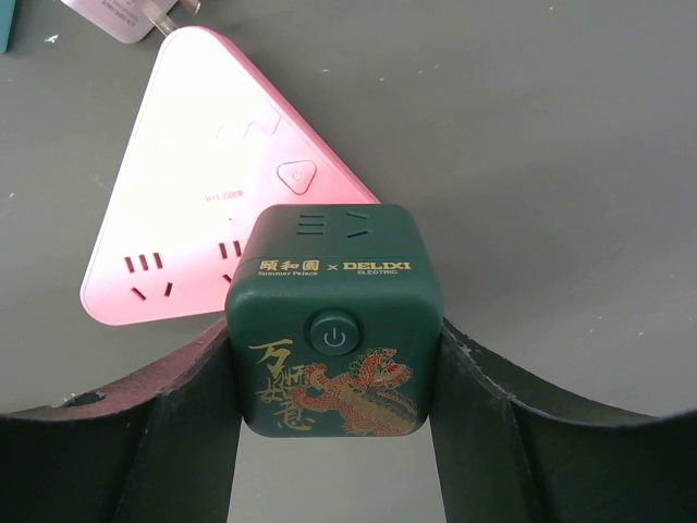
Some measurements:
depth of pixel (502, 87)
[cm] The camera is 21.0 cm from pixel (502, 87).
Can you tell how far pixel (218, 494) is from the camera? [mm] That's 109 mm.
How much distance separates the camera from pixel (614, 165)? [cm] It's 21.9 cm away.
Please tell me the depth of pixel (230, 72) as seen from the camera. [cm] Around 16.9 cm.
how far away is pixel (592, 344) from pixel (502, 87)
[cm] Close to 14.8 cm.
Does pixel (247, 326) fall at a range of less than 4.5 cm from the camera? no
